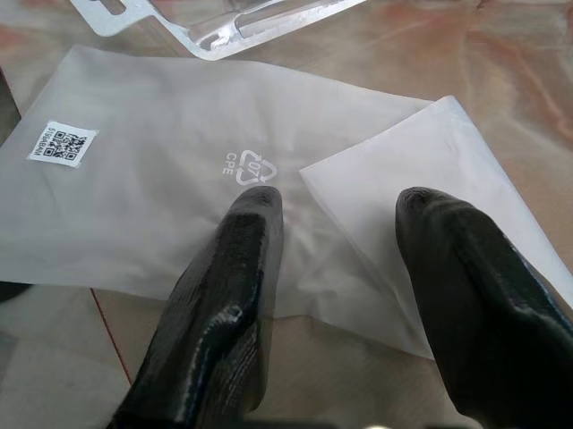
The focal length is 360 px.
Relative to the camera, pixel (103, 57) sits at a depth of 13.2 centimetres.
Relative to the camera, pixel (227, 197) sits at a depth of 11.0 centimetres.
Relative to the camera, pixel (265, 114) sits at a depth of 12.0 centimetres.
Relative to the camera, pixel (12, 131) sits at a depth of 11.5 centimetres.
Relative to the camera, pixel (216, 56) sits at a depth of 13.2 centimetres.
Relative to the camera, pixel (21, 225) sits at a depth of 9.8 centimetres.
